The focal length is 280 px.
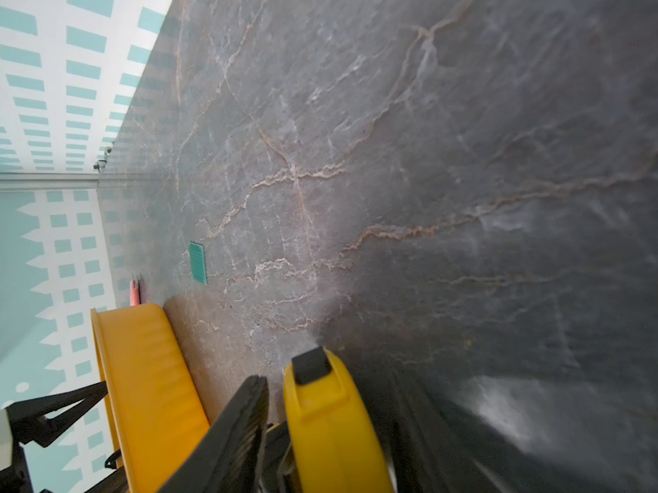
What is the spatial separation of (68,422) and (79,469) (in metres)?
0.620

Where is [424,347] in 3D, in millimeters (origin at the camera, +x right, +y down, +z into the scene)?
(31, 30, 90)

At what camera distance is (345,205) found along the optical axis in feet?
0.345

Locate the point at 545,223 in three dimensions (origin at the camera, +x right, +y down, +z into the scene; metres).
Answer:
(0.049, -0.005, 0.063)

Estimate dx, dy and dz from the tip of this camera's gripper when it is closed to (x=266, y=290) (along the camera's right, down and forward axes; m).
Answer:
(-0.035, -0.025, 0.060)

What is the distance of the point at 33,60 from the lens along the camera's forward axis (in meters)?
0.291

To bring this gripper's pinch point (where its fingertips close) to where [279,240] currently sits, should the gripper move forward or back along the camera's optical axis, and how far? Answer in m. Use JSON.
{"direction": "forward", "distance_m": 0.044}

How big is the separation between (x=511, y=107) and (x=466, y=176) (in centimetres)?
1.7

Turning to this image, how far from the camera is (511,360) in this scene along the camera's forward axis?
72mm

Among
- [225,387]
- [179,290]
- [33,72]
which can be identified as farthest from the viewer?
[33,72]

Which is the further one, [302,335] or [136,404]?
[136,404]

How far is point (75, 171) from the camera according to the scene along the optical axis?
0.677 m

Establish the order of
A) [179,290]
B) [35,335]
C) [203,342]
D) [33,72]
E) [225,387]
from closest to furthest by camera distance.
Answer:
[225,387], [203,342], [179,290], [33,72], [35,335]

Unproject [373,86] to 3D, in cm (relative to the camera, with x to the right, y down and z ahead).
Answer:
(1.5, -4.9, 8.9)

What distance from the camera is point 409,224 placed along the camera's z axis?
0.286 ft

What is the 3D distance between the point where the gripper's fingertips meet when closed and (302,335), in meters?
0.044

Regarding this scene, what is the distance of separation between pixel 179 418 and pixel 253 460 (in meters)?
0.210

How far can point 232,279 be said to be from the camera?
188 millimetres

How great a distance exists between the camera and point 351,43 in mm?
93

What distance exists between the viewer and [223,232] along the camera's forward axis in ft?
0.611

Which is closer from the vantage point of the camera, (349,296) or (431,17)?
(431,17)

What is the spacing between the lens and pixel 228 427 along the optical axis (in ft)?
0.245

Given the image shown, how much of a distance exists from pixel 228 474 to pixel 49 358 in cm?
92.5

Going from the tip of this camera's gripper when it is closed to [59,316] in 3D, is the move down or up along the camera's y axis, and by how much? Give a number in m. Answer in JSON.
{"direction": "down", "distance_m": 0.115}

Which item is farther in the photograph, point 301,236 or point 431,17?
point 301,236

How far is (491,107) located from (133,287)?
1.752 feet

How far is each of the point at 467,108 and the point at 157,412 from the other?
1.007ft
